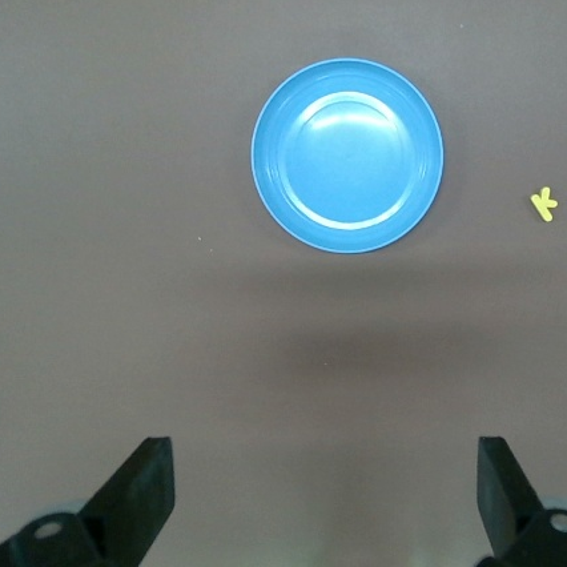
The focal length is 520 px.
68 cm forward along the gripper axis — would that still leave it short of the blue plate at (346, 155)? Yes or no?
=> no
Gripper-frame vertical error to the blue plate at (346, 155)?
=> 13.2 cm up
